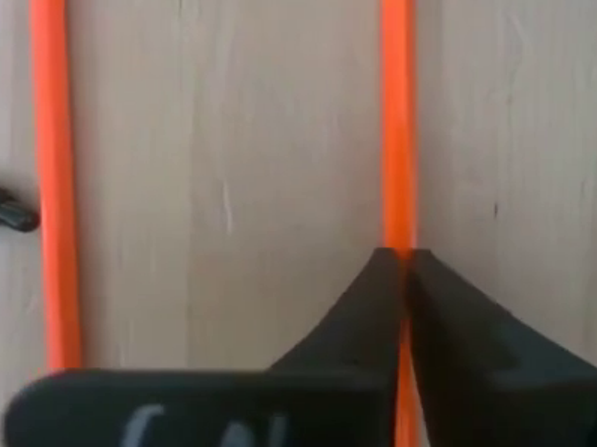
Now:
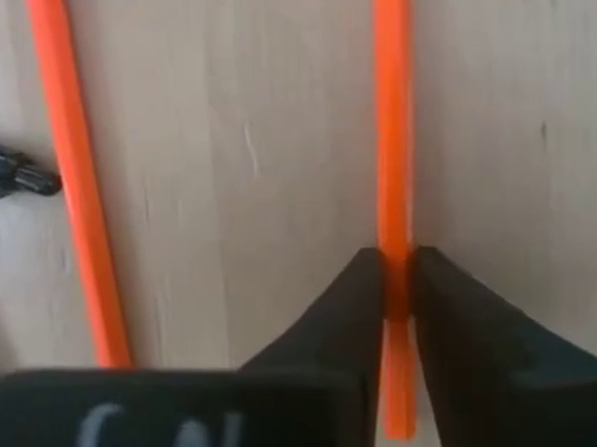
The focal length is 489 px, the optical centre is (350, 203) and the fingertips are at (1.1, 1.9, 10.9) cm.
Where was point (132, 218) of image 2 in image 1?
[104, 263]
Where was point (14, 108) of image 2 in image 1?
[2, 152]
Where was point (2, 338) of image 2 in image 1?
out of view
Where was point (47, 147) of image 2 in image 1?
[30, 187]
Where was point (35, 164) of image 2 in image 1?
[17, 200]
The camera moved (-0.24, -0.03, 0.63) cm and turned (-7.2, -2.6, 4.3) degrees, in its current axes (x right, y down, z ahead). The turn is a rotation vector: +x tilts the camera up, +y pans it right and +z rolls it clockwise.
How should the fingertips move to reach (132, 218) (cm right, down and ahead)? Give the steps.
In image 1: (104, 263)
Lens distortion: small
With the camera's turn undone = (104, 263) rotated by (7.2, 2.6, -4.3) degrees = (136, 218)
Disparity in x = 136 - 132 = 4 px, too small to triangulate
Estimated depth ≈ 9.5 cm
Right of the camera = (x - centre x) · depth / focal length = (132 - 350) · 9.5 / 489 = -4.2 cm
Down from the camera = (y - centre y) · depth / focal length = (218 - 203) · 9.5 / 489 = 0.3 cm
From the fingertips = (right, down, depth) - fingertips = (-4.2, 0.3, 9.5) - (1.1, 1.9, 10.9) = (-5.3, -1.6, -1.4) cm
Between the fingers? no
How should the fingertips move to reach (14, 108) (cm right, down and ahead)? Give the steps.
In image 1: (2, 152)
Lens distortion: small
With the camera's turn undone = (2, 152) rotated by (7.2, 2.6, -4.3) degrees = (24, 117)
Disparity in x = 24 - 14 = 10 px
Pixels from centre = 24 - 350 = -326 px
Depth = (focal length · move right - pixels from centre · move ahead) / disparity = (489 · (-0.24) - (-326) · 0.63) / 10 = (-117.36 - (-205.38)) / 10 = 88.02 / 10 = 8.8 cm
Right of the camera = (x - centre x) · depth / focal length = (14 - 350) · 8.8 / 489 = -6.0 cm
Down from the camera = (y - centre y) · depth / focal length = (108 - 203) · 8.8 / 489 = -1.7 cm
From the fingertips = (right, down, depth) - fingertips = (-6.0, -1.7, 8.8) - (1.1, 1.9, 10.9) = (-7.1, -3.6, -2.1) cm
Between the fingers? no
